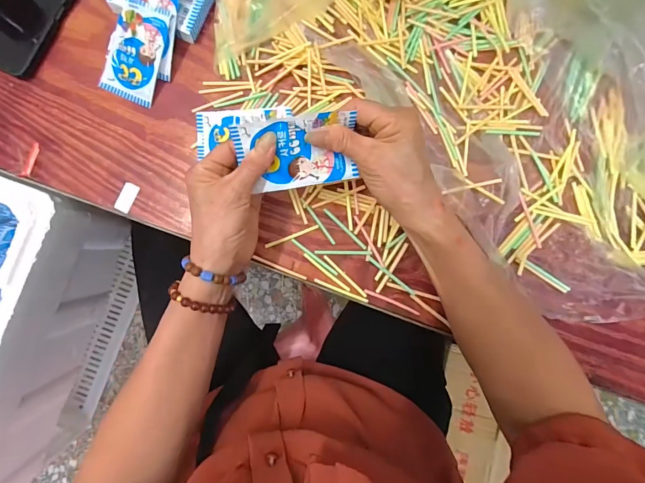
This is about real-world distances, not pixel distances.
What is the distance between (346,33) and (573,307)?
381 millimetres

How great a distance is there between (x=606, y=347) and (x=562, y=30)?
13.63 inches

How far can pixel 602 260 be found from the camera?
1.292 ft

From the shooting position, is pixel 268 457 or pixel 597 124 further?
pixel 597 124

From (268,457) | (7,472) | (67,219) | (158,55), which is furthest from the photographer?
(7,472)

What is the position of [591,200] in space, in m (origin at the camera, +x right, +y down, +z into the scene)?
(0.287, -0.047, 0.408)

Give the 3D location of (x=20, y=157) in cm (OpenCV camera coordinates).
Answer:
(-34.5, -9.6, 36.8)

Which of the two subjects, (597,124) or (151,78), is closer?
(151,78)

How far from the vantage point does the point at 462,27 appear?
39.8cm

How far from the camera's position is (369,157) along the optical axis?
0.28m

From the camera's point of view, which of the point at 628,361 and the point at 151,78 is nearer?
the point at 151,78

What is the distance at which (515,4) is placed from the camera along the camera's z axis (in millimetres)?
398

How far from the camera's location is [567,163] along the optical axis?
0.41m

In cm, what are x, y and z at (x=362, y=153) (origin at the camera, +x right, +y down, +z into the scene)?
(3.1, -7.2, 28.6)

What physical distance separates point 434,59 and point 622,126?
0.21 m

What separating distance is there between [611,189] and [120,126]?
0.55 m

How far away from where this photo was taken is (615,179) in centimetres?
41.0

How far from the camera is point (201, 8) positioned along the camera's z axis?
0.37m

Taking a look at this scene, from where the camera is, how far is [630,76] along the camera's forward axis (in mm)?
376

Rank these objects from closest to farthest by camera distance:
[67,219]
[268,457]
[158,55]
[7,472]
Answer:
[268,457], [158,55], [67,219], [7,472]

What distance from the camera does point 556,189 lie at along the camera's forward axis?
0.40m

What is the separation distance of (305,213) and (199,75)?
0.20 metres

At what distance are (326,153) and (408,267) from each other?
0.537 ft
